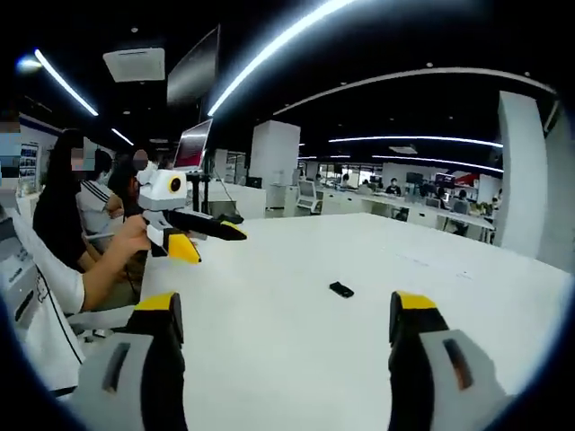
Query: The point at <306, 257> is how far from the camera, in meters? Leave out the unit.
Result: 0.416
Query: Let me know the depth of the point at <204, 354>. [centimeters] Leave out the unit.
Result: 13.8
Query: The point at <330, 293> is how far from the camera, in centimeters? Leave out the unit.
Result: 27.6
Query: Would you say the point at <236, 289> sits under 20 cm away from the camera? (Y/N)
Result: N
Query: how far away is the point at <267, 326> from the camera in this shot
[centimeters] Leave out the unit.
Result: 19.7
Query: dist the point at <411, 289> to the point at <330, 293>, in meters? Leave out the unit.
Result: 0.161
